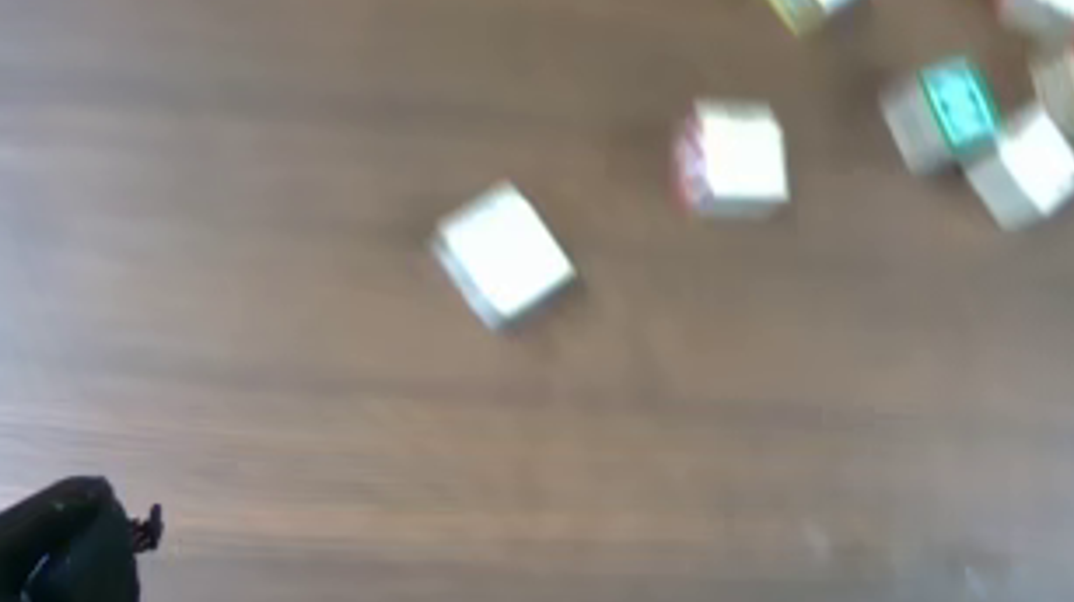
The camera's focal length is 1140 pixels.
To have a horizontal scan of the image reach the whitish cube at (1023, 180) before the ball-marked cube at (729, 152), should it begin at the right or left edge?
1. left
2. right
=> 2. right
Sweeping upward from the bottom border of the picture, would the ball-marked cube at (729, 152) be reached before the football-marked cube at (502, 257)?
1. no
2. yes
=> 1. no
For someone standing in front of the camera and facing it, is the whitish cube at (1023, 180) to their left or right?
1. right
2. left
=> 2. left
Trimming the image upward from its lower edge, which of the football-marked cube at (502, 257) or the ball-marked cube at (729, 152) is the last to be trimmed off?
1. the ball-marked cube
2. the football-marked cube
=> 1. the ball-marked cube
To check whether a tray fits between them, you run a ruler from the football-marked cube at (502, 257) toward the ball-marked cube at (729, 152). Which way in the picture does it point, left or right?
1. right
2. left
=> 1. right
